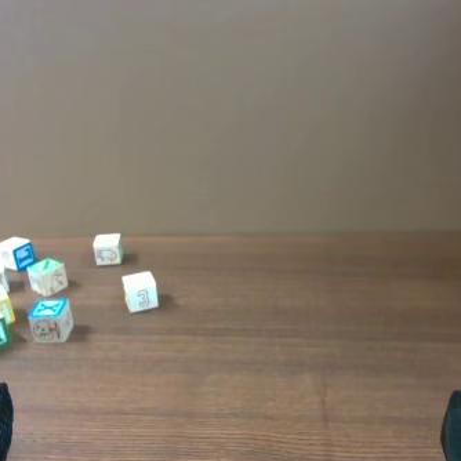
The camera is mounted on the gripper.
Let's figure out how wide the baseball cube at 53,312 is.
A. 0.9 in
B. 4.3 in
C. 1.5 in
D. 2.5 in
C
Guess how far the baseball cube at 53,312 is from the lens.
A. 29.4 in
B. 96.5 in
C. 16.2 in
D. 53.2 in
C
